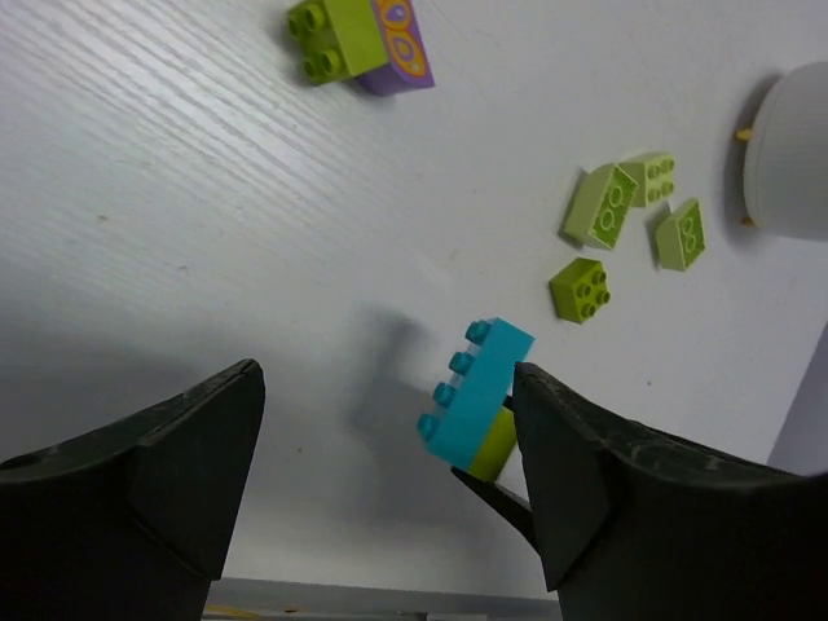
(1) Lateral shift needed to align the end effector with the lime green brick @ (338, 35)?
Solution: 0.8 inches to the left
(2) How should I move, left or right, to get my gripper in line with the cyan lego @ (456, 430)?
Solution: right
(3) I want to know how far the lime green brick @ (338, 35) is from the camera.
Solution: 7.5 inches
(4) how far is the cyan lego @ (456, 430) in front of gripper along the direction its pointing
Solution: 0.6 inches
